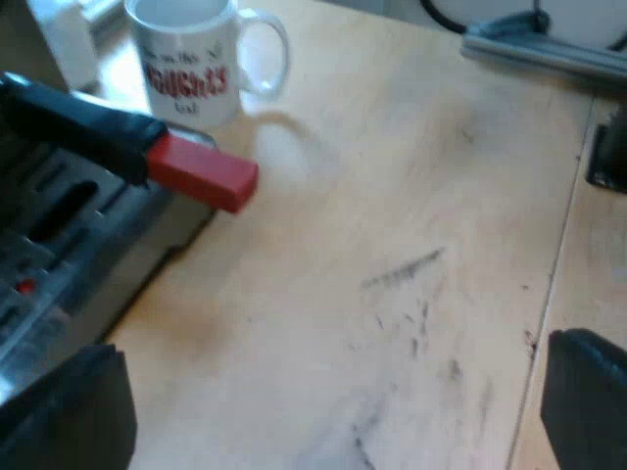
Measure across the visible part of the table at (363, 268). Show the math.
Actual size ≈ 24.0 cm
Opposite edges: (205, 231), (541, 310)
Size in the image = √((541 - 205)² + (310 - 231)²) = 345 px
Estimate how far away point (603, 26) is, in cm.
112.1
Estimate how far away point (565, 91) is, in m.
0.557
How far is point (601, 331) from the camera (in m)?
0.390
